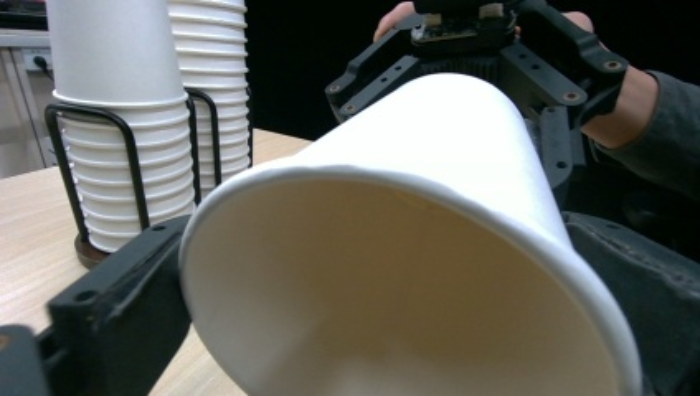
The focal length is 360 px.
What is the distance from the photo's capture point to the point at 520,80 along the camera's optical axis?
0.476 ft

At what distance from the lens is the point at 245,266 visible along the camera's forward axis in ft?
0.251

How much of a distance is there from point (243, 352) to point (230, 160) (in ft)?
0.941

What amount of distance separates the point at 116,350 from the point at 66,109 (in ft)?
0.749

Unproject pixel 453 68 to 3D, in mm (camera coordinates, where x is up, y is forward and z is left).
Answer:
(58, 160, -47)

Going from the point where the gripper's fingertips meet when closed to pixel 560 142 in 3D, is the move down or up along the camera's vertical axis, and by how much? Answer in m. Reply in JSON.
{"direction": "up", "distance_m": 0.025}

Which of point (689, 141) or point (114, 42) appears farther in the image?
point (689, 141)

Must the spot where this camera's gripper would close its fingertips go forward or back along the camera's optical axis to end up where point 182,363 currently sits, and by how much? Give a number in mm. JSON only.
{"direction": "forward", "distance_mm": 95}

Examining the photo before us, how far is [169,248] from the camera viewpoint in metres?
0.076

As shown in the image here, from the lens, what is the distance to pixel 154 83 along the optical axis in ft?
0.776

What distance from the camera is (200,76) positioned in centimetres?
29.5

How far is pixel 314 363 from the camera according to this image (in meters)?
0.084

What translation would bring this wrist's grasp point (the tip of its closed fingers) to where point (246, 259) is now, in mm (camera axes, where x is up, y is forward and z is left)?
(-7, -37, 32)

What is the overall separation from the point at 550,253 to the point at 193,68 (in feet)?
1.013

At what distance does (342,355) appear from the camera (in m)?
0.084

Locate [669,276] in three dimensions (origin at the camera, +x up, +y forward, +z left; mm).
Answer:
(-14, 61, -55)

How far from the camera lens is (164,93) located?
244 millimetres

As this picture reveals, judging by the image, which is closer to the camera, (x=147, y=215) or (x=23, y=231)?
(x=147, y=215)

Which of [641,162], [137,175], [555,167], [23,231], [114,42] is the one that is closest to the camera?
[555,167]

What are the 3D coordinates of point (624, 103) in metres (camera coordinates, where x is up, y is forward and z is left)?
(0.065, 0.244, -0.191)

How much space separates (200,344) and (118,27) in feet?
0.661

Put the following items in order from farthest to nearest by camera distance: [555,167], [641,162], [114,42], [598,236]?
[641,162] > [114,42] > [555,167] > [598,236]

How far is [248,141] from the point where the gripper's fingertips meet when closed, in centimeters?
29.2

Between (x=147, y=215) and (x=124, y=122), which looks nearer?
(x=124, y=122)

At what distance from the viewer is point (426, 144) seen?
5.7cm

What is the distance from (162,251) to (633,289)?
0.092 metres

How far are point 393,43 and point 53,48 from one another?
0.210 m
